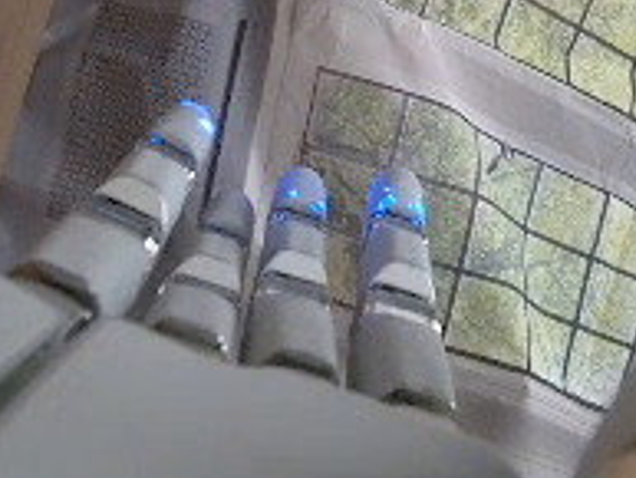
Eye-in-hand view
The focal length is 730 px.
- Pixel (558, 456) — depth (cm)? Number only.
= 56.8
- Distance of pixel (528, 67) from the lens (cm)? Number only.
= 58.7
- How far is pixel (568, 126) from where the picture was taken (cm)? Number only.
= 59.9
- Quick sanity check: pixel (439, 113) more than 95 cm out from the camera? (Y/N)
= N.
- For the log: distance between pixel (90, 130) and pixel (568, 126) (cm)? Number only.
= 38.8
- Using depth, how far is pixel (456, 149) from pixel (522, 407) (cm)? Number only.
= 18.6
